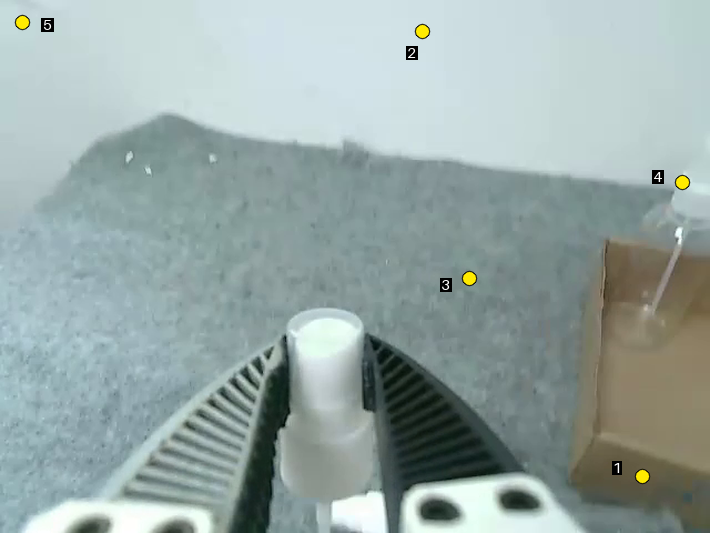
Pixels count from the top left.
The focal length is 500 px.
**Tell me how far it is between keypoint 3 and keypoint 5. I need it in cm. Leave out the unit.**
59

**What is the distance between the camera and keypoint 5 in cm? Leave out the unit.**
58

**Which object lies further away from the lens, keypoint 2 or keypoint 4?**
keypoint 2

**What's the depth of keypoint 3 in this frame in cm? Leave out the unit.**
40

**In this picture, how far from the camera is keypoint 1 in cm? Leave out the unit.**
24

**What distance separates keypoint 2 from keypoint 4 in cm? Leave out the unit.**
26

